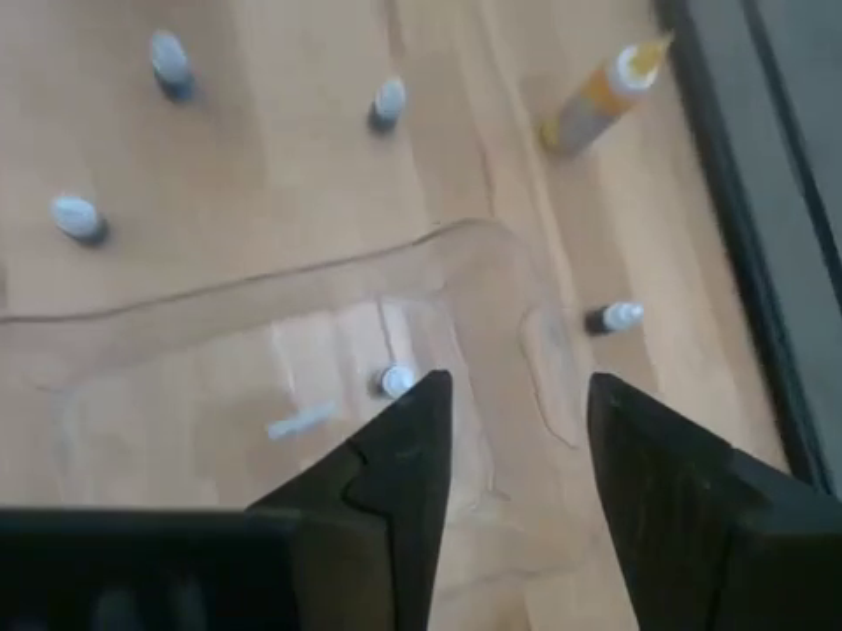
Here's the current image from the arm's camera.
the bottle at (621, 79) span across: 3 centimeters
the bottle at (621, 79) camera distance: 34 centimeters
